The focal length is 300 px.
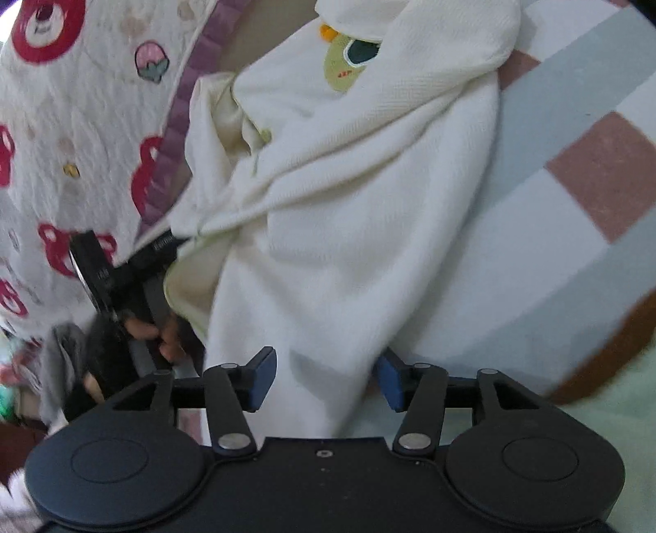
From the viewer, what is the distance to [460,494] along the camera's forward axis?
0.039 metres

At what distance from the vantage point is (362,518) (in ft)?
0.121

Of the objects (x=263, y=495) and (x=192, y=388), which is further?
(x=192, y=388)

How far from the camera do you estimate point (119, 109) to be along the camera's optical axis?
381mm

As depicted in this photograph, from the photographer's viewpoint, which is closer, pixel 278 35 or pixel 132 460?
pixel 132 460

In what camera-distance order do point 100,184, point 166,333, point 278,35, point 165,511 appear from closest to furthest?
point 165,511, point 166,333, point 278,35, point 100,184

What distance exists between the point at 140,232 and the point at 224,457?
2.280ft

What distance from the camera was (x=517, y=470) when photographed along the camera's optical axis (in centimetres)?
4.0

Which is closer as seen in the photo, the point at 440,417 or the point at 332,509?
the point at 332,509

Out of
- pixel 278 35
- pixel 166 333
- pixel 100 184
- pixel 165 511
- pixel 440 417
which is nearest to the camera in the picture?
pixel 165 511

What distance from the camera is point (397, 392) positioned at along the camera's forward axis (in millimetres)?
92

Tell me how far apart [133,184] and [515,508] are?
0.673 metres

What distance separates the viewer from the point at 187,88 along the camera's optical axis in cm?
39.8

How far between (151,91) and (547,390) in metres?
0.598

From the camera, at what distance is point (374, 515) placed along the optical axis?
0.123ft

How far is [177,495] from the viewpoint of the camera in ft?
0.123

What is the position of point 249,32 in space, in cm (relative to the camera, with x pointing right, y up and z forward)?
(-11.3, 39.0, 34.9)

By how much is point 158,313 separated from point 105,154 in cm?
39.0

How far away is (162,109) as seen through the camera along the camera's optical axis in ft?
1.356

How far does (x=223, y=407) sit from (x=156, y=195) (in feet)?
2.005

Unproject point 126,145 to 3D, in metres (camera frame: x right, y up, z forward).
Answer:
(-0.362, 0.252, 0.441)

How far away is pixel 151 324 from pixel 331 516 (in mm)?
320

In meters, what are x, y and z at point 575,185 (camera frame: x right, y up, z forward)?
(0.124, 0.047, 0.106)
